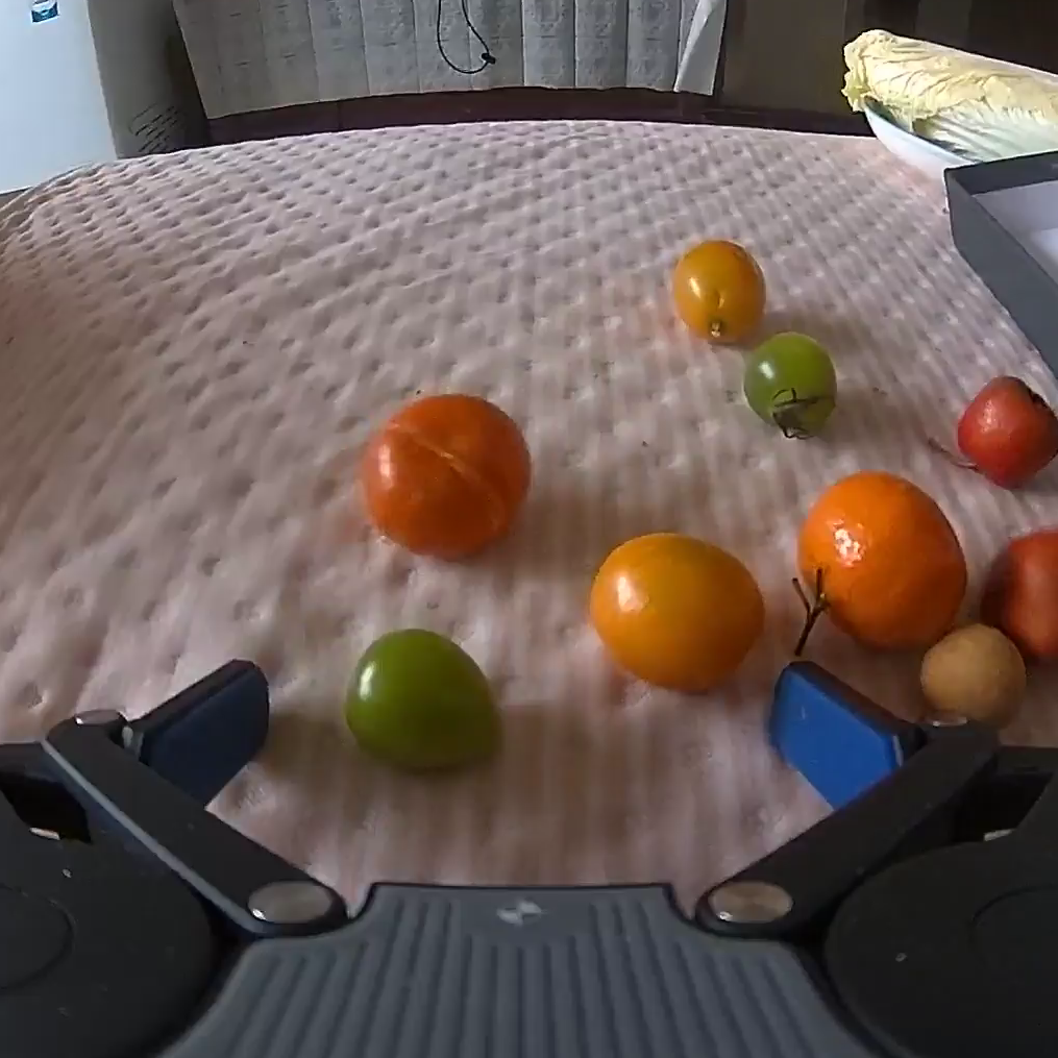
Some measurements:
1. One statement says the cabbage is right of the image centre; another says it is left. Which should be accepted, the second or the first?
the first
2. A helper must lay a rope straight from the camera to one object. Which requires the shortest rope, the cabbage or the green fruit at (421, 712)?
the green fruit
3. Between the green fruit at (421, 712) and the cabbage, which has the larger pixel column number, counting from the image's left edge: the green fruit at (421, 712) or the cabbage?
the cabbage
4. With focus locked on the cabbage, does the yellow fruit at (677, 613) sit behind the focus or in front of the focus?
in front of the focus
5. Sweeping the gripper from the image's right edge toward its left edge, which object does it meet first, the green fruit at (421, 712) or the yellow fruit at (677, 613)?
the yellow fruit
